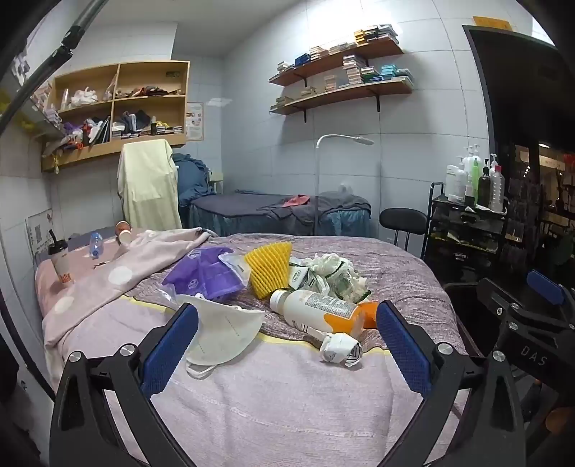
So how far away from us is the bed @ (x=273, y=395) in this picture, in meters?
It's roughly 0.174 meters from the lens.
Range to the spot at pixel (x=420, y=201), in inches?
Roughly 45.9 inches.
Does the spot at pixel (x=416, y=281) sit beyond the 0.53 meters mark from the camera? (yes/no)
no
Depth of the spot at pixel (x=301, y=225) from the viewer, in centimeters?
Estimated at 101.9 centimeters.
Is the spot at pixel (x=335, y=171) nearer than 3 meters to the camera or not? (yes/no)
yes
